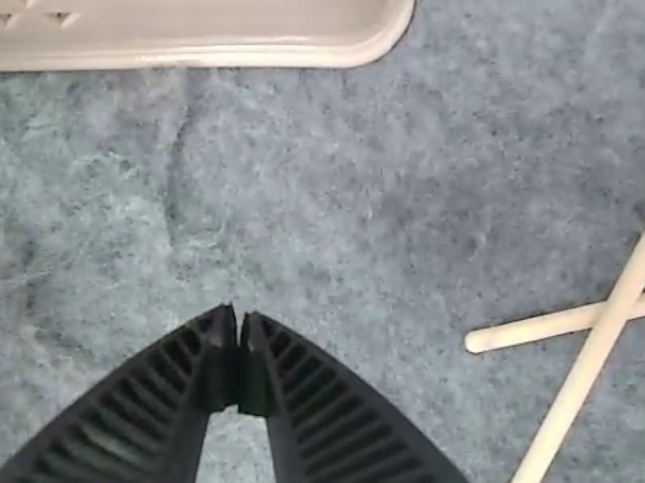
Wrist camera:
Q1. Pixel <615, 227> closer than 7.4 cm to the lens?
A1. No.

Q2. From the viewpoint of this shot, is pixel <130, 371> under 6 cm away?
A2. No.

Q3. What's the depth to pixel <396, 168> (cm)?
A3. 18.5 cm.

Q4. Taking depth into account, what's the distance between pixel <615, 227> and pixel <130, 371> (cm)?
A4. 13.0 cm.

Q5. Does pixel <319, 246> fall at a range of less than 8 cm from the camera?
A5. No.

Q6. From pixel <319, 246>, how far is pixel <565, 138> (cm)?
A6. 7.1 cm.

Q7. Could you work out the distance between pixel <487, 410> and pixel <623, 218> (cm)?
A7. 6.1 cm.

